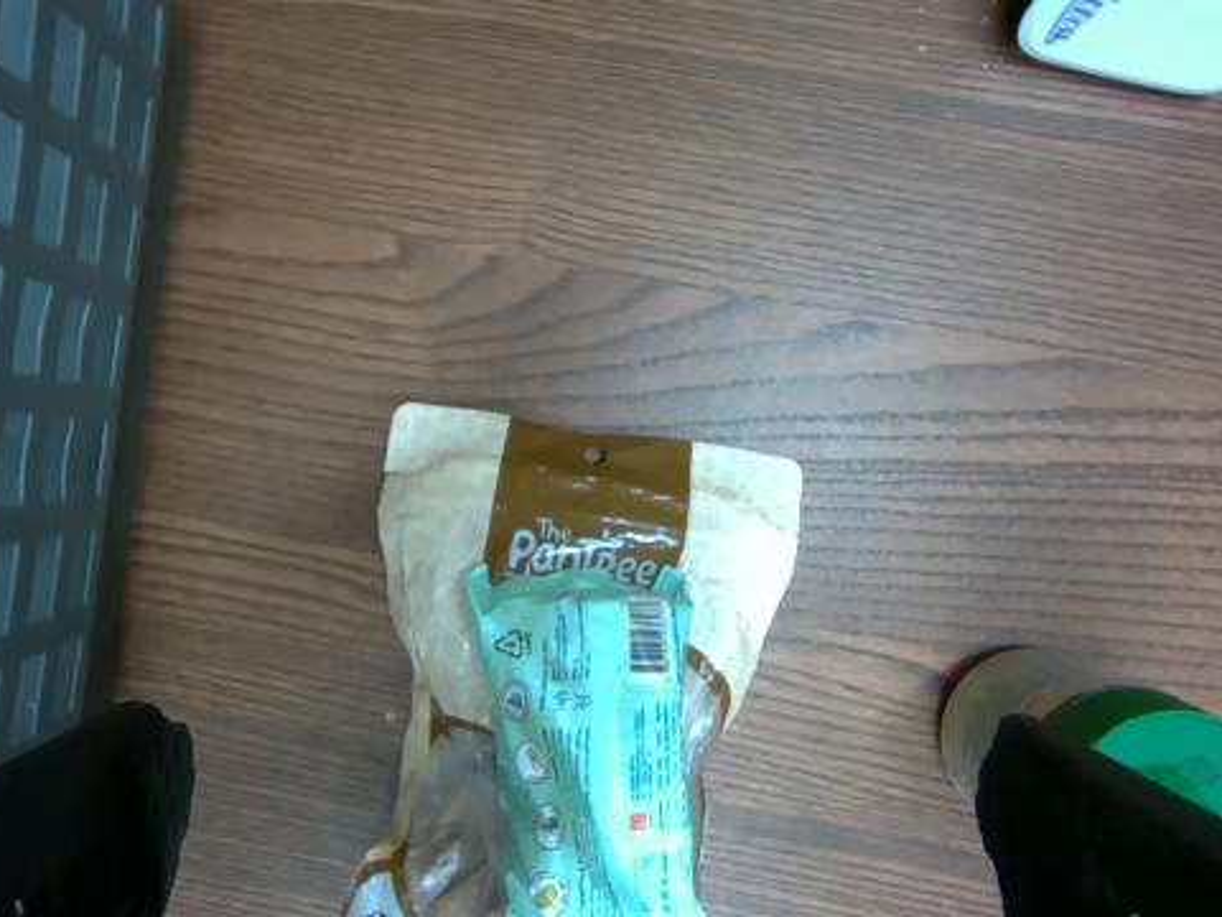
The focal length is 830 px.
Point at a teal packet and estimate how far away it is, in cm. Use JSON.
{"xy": [586, 632], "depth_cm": 26.6}
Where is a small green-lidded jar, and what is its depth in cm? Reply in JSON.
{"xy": [1123, 722], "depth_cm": 22.9}
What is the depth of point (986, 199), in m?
0.314
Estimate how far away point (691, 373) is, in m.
0.315
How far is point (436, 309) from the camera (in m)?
0.317
